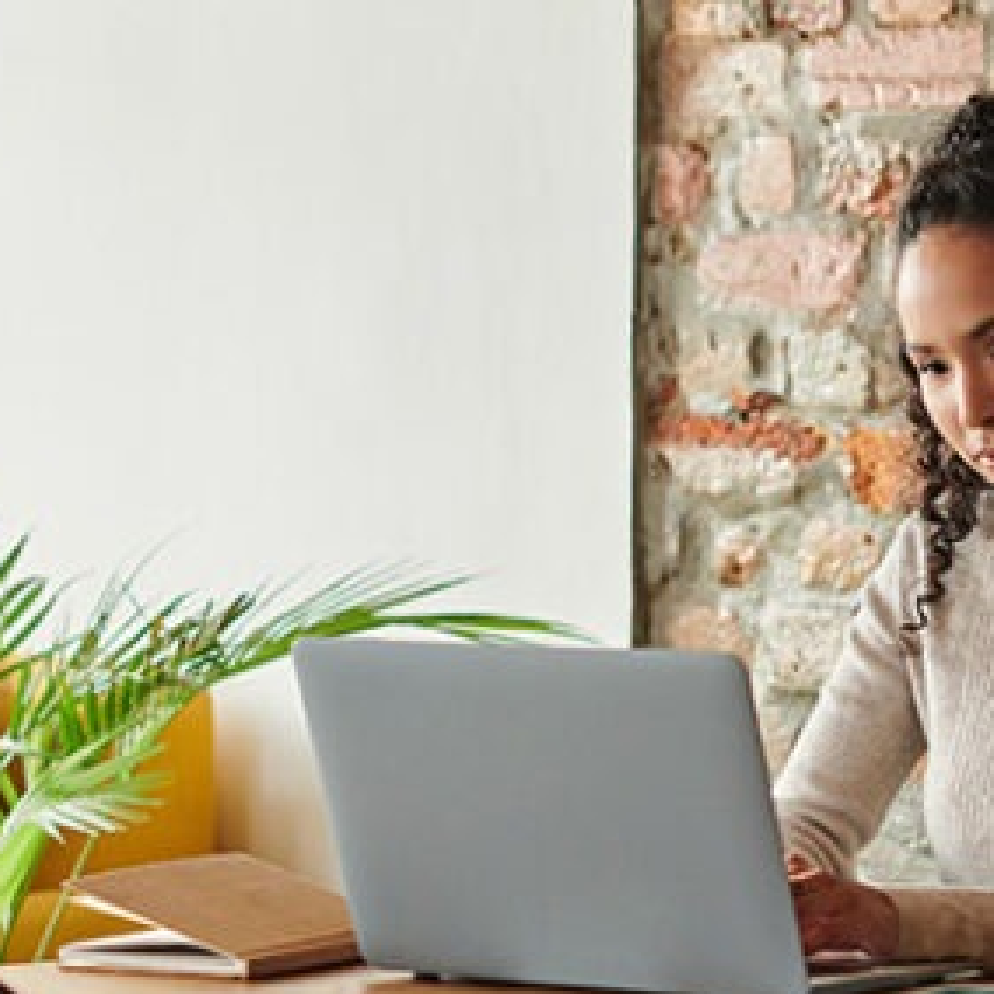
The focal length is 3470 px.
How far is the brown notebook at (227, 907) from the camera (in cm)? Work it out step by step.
Endpoints: (75, 903), (352, 920)
Real size ≈ 19.2 cm
Apparent size = √((352 − 75)² + (920 − 903)²) = 278 px
Depth = focal length × real size ÷ apparent size = 3470 × 19.2 ÷ 278 = 239.7 cm
